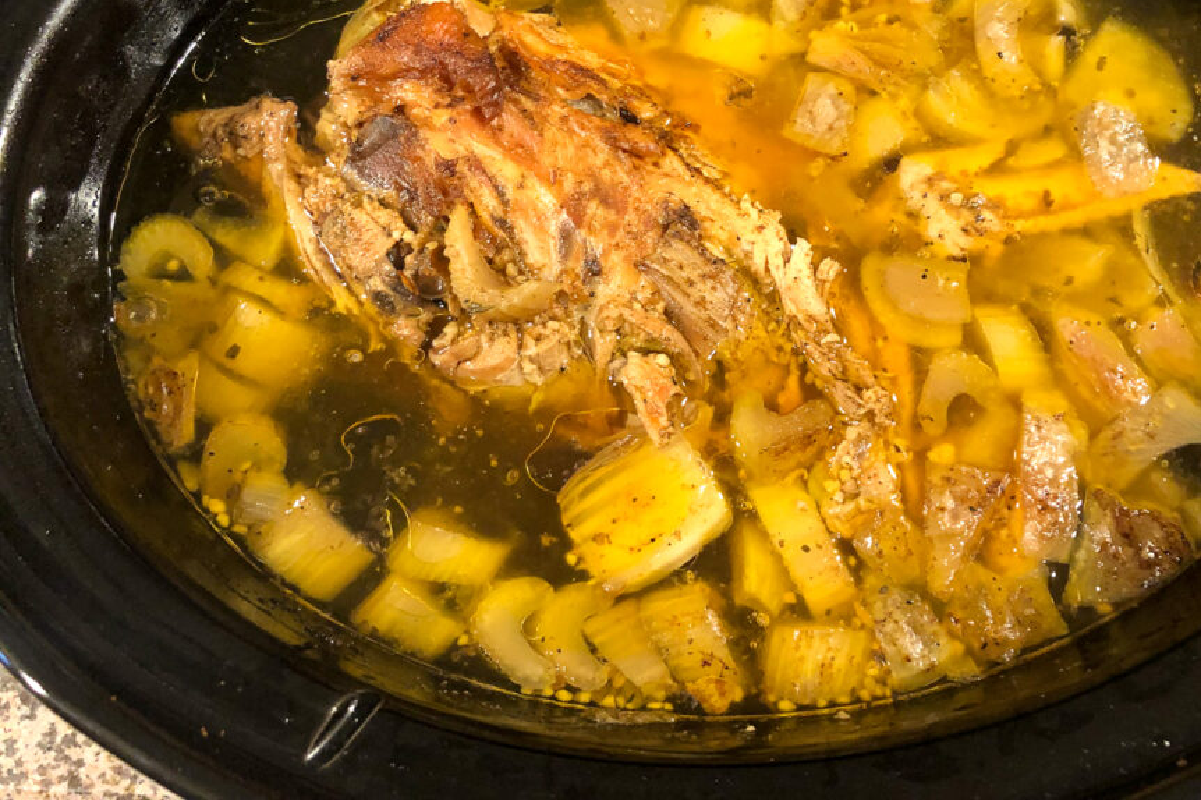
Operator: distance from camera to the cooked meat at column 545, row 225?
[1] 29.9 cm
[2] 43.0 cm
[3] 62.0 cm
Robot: [1]
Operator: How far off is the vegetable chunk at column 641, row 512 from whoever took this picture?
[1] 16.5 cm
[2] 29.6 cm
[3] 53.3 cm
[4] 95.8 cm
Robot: [2]
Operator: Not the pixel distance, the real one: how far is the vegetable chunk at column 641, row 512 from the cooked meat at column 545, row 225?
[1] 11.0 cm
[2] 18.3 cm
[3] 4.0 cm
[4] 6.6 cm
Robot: [4]
